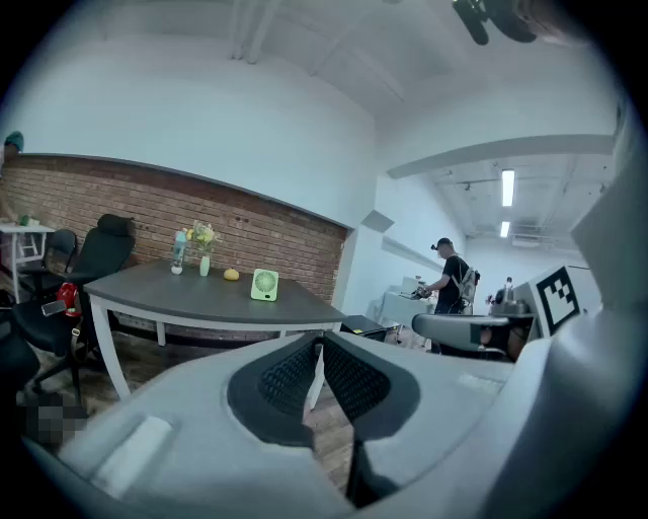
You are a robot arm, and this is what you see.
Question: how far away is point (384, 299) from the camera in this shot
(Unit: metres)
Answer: 2.097 metres.

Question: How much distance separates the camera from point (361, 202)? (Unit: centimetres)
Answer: 159.0 centimetres.

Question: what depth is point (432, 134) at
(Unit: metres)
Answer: 1.110 metres.

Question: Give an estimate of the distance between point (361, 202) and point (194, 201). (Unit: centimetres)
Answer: 157.8 centimetres.

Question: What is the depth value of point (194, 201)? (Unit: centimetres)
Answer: 96.7 centimetres.

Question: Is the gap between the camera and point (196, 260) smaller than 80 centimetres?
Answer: Nope.

